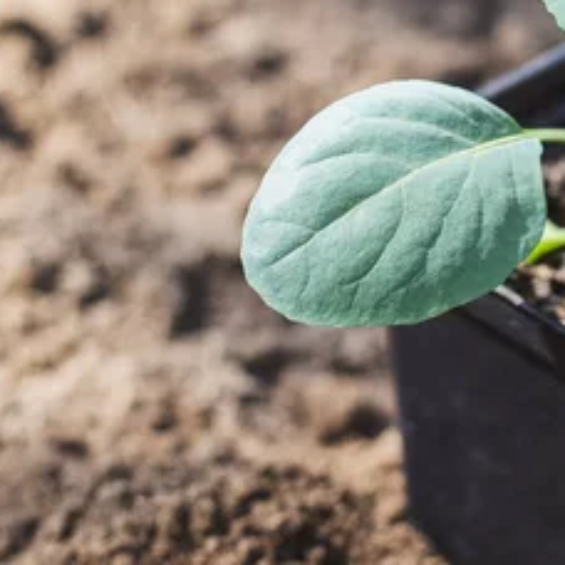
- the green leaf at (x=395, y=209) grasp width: 0.036m
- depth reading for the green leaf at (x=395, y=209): 0.370m
